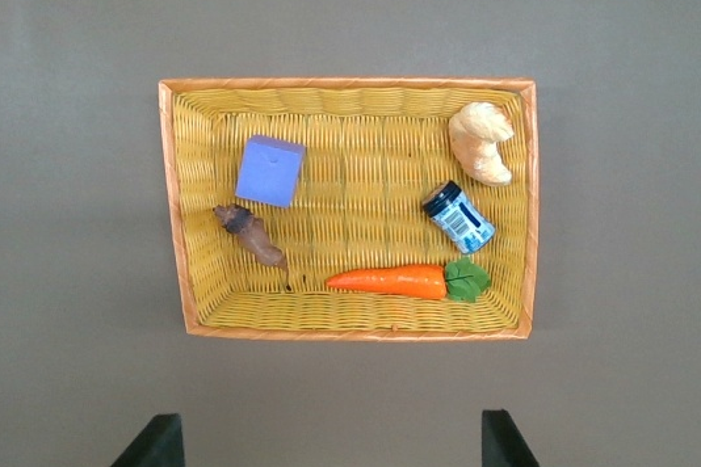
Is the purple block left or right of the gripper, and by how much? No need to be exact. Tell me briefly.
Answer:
Estimate: 89 mm left.
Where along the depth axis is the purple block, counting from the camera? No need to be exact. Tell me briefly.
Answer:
About 538 mm.
